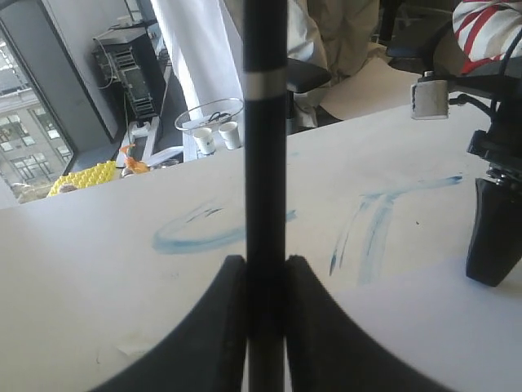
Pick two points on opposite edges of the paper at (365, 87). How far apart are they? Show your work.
Actual span ≈ 30.4 cm
Edges: (324, 98), (417, 74)
Span in pixels = √((417 − 324)² + (98 − 74)²) = 96 px
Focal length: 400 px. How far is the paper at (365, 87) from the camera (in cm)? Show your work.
Depth = focal length × actual span ÷ span in pixels = 400 × 30.4 ÷ 96 = 126.7 cm
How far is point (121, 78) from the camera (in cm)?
234.0
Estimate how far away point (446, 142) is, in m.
0.46
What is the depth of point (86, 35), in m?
2.27
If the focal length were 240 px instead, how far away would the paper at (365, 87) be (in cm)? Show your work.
Depth = focal length × actual span ÷ span in pixels = 240 × 30.4 ÷ 96 = 76.0 cm
